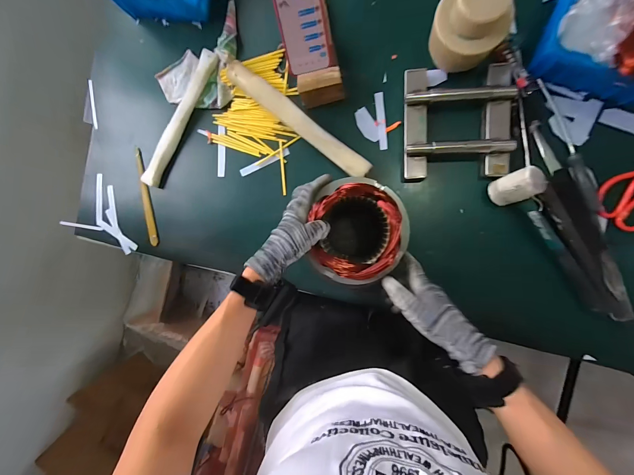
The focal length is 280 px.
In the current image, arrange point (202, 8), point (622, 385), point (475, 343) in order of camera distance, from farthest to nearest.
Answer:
point (622, 385)
point (202, 8)
point (475, 343)

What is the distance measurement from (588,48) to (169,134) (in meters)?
0.719

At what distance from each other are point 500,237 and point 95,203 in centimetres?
84.1

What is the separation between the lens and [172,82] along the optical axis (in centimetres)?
58.8

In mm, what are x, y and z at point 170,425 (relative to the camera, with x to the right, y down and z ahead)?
(-146, 188, 275)

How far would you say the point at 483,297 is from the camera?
0.534 m

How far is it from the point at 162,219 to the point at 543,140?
762 mm

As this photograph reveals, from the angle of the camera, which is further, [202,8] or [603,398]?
[603,398]

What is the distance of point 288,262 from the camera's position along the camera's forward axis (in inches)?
14.57

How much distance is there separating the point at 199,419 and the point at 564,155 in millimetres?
669

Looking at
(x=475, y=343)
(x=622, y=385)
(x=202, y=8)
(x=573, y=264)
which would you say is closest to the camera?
(x=475, y=343)

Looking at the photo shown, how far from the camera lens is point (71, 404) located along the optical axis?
3.656 ft

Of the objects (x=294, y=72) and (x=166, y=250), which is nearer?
(x=294, y=72)

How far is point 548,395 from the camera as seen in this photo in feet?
4.171

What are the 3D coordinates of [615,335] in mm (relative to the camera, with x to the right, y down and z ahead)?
(517, 170, 478)

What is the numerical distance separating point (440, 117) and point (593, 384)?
1.503 meters

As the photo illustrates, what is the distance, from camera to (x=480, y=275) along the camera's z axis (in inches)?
21.01

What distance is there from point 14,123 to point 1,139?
9.5 centimetres

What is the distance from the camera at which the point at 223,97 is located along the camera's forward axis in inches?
22.18

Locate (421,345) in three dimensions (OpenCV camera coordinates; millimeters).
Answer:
(148, 153, 391)

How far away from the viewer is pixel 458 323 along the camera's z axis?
0.336 meters

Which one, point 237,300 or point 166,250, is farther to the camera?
point 166,250

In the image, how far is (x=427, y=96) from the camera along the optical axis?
1.582ft
